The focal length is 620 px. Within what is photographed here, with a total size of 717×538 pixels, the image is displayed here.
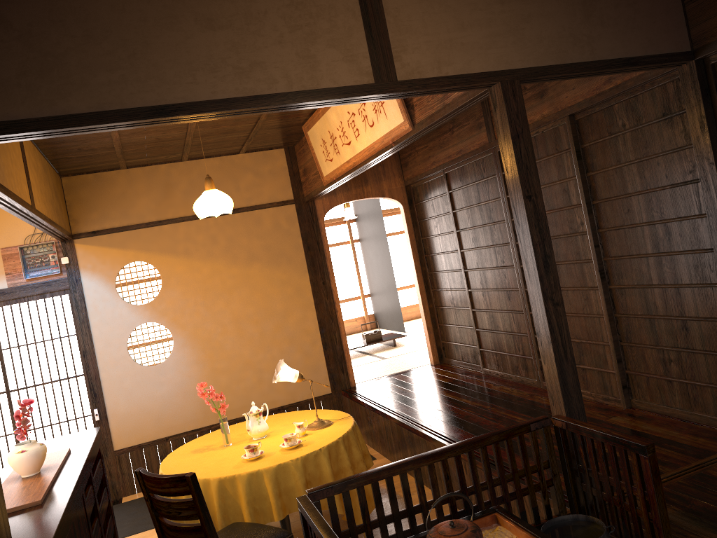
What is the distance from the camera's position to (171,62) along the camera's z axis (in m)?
2.37

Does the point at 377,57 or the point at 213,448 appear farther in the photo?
the point at 213,448

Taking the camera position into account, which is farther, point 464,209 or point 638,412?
point 464,209

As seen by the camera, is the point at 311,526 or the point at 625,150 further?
the point at 625,150

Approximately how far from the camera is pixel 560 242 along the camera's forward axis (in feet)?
14.8

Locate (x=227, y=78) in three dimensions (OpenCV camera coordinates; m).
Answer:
(-0.51, -0.68, 2.43)

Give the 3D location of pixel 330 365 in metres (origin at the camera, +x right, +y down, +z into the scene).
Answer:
(-0.30, 1.19, 6.46)

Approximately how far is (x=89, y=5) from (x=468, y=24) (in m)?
1.57

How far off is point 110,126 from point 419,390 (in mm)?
4183

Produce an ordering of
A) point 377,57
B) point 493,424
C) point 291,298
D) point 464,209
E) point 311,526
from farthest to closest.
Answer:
point 291,298 → point 464,209 → point 493,424 → point 377,57 → point 311,526

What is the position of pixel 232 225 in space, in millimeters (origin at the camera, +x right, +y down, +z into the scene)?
(-1266, -260, 6251)

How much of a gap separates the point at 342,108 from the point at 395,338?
4687 mm

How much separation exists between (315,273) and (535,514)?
409 centimetres

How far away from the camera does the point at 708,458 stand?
3149mm

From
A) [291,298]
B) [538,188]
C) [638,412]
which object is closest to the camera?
[538,188]

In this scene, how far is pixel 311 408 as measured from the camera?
6.37m

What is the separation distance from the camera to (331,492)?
2391 mm

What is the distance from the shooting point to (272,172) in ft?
21.0

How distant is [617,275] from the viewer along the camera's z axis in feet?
13.4

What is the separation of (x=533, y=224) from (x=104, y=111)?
1.84 m

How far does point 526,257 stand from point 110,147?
3.68 metres

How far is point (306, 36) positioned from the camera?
2.54 m

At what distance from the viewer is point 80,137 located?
462 centimetres
